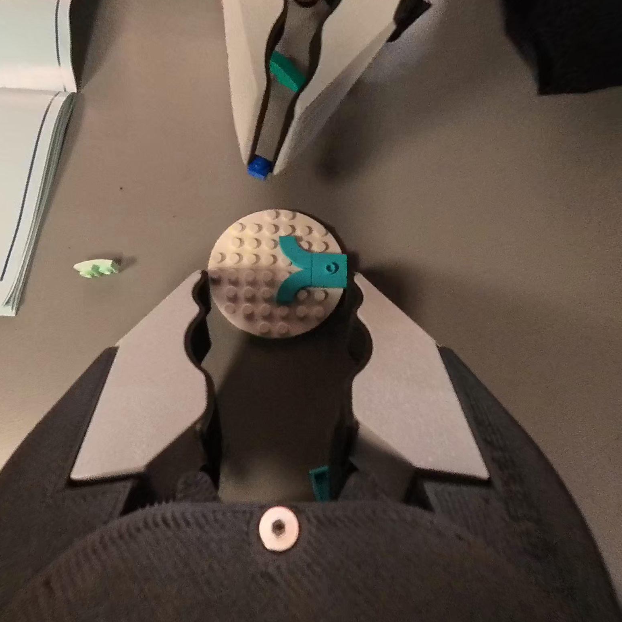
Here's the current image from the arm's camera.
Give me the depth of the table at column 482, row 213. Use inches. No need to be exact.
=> 7 in
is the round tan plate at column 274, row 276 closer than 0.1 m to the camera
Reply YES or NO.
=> NO
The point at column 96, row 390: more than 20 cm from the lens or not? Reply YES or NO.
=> NO
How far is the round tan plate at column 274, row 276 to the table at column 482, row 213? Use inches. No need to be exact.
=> 4 in
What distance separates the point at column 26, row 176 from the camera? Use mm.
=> 148 mm
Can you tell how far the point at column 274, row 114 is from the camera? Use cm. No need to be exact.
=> 18 cm
